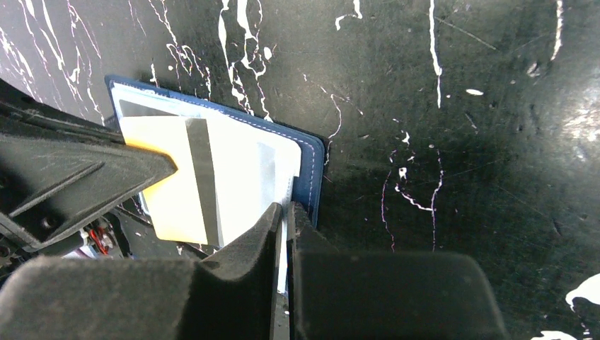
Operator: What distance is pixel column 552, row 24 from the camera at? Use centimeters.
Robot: 7.5 cm
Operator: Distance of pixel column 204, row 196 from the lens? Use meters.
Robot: 0.178 m
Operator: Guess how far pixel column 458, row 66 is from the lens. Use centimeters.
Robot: 9.0 cm
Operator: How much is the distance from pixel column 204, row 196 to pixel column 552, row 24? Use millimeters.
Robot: 164 mm
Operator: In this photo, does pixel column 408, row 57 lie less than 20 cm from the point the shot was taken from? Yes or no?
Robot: Yes
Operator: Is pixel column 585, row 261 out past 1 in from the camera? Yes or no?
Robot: Yes
